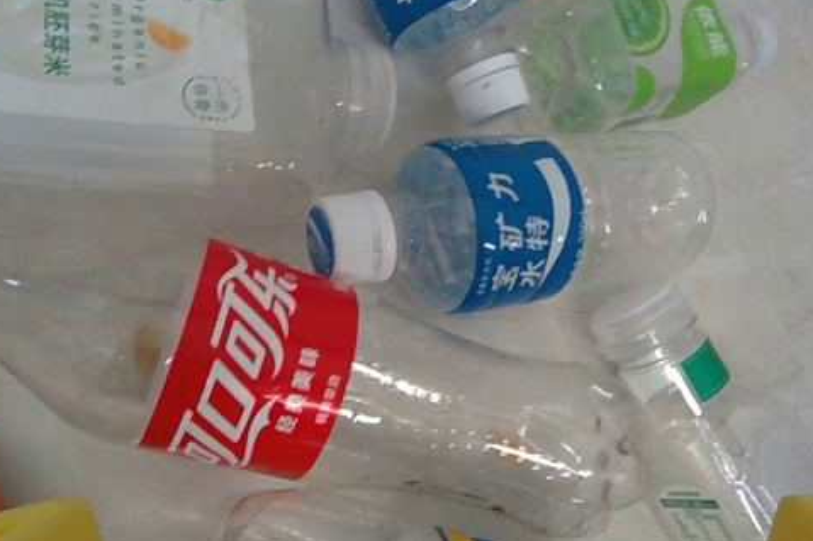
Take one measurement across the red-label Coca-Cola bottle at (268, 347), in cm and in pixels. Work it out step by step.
Physical size ≈ 5.7 cm
Endpoints: (241, 467), (287, 265)
Size in pixels = √((287 − 241)² + (467 − 265)²) = 207 px
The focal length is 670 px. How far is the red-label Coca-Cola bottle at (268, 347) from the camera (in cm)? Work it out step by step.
Depth = focal length × physical size ÷ size in pixels = 670 × 5.7 ÷ 207 = 18.4 cm
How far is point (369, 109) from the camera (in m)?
0.228
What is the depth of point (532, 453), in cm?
21.8
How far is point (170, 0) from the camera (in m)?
0.194
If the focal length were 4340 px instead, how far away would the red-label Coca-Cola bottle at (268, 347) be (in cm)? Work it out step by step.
Depth = focal length × physical size ÷ size in pixels = 4340 × 5.7 ÷ 207 = 119.5 cm
